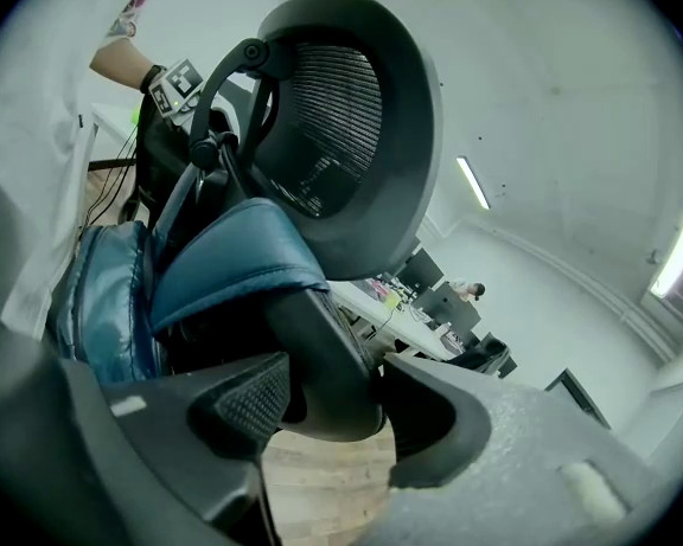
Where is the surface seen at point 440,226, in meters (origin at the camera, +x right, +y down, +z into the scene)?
(2.381, -1.100, 3.932)

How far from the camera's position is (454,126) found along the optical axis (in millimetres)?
2143

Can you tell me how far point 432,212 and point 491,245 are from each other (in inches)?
57.61

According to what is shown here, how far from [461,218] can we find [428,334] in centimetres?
389.8

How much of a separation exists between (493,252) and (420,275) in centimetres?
265.4

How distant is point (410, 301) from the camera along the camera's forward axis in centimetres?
167.9

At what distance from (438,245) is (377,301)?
156.04 inches

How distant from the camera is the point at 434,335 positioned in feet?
4.659

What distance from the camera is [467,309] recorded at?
1.570 meters

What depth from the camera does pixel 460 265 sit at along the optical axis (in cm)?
349.2

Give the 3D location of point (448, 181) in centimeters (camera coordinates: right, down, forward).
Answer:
(237.4, -199.6, 336.2)

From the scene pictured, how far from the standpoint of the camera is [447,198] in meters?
3.596

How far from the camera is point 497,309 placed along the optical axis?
100.97 inches

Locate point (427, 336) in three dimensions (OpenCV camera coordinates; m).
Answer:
(0.643, 0.480, 1.236)

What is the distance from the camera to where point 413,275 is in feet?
5.534

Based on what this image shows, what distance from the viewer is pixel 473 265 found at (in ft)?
10.688
